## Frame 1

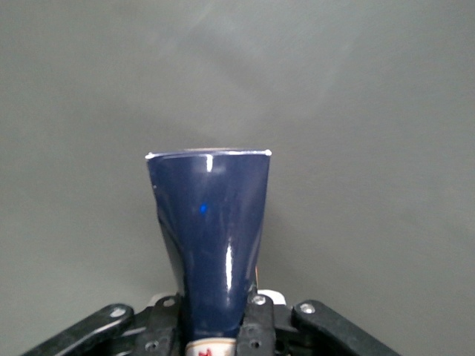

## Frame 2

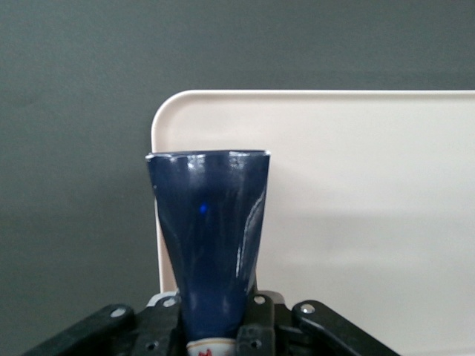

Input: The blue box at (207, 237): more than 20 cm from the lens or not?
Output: no
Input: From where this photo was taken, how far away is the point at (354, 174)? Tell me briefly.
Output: 24.9 cm, roughly.
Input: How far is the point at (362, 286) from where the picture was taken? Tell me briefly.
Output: Depth: 26.2 cm.
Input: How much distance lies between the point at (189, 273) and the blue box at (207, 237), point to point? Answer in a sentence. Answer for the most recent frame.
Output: It's about 1.5 cm.
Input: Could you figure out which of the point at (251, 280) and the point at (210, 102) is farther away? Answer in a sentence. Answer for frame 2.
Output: The point at (210, 102) is deeper.
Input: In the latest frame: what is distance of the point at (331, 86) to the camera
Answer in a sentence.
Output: That's 23.9 cm.
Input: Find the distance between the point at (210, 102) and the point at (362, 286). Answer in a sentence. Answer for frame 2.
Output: I get 21.2 cm.
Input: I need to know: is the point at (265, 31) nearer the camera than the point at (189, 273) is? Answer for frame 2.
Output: no
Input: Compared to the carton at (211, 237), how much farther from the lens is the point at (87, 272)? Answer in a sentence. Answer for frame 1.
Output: It's 16.9 cm deeper.
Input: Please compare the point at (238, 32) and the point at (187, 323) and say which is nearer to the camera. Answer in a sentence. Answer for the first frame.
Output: Pretty sure it's the point at (187, 323).
